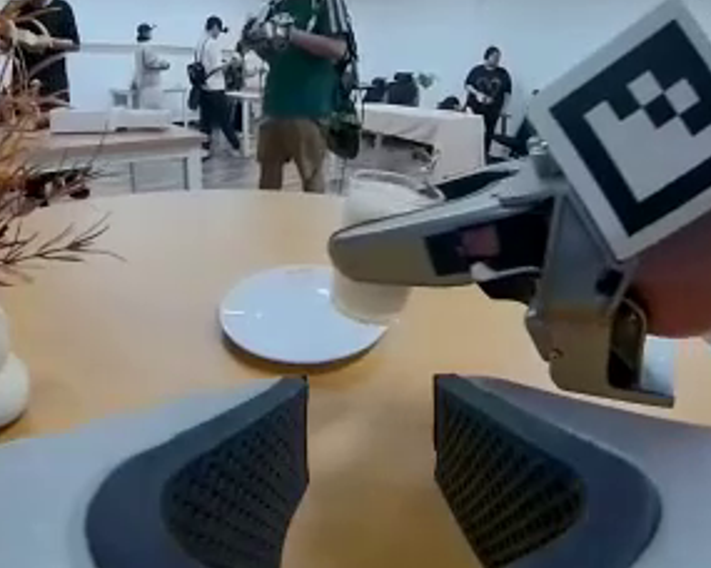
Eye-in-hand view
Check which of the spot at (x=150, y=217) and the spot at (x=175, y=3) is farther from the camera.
spot at (x=175, y=3)
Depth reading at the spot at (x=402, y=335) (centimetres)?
34.4
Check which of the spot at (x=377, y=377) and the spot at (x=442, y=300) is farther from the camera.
spot at (x=442, y=300)
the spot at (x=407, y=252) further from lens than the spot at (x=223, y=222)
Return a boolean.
false
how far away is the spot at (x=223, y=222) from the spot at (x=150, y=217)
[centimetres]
12.0
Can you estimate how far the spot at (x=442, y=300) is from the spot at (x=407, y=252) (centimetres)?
25.0
